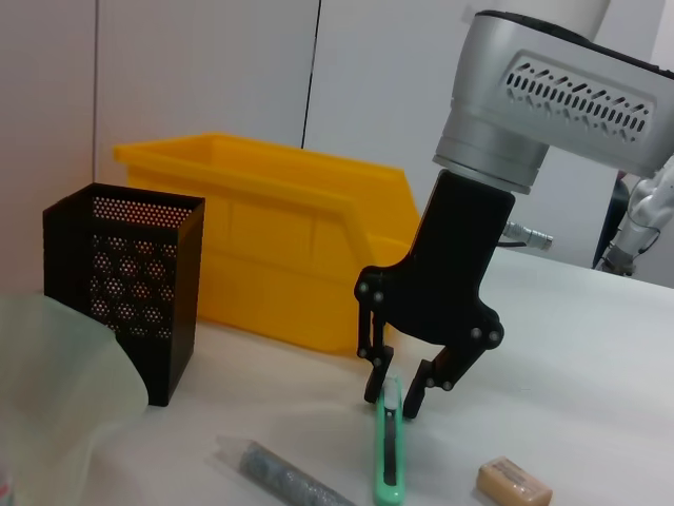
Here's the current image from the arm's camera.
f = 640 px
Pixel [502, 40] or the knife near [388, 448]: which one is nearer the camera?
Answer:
It looks like pixel [502, 40] is nearer.
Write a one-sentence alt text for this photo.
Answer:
A robot arm with a black gripper reaches down to a green utility knife on a white table, with a yellow-orange bin and a black mesh holder behind it.
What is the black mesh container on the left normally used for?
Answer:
It is normally used for holding pens and other stationery on a desk.
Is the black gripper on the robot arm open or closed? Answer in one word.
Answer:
Open
